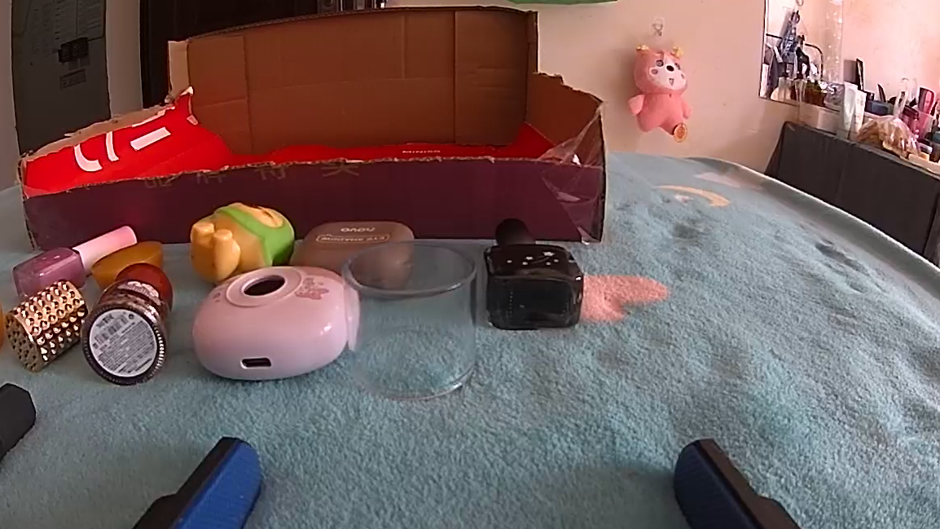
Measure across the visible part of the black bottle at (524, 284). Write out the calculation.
Real span ≈ 3.3 cm
Opposite edges: (485, 284), (583, 284)
Apparent span = 583 - 485 = 98 px
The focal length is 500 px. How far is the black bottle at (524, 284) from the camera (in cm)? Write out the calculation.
Distance = focal length · real span / apparent span = 500 · 3.3 / 98 = 16.8 cm
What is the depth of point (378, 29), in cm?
41.7
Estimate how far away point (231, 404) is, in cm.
12.8
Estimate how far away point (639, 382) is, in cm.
14.1
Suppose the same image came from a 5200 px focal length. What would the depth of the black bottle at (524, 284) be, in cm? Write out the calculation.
Distance = focal length · real span / apparent span = 5200 · 3.3 / 98 = 175.1 cm
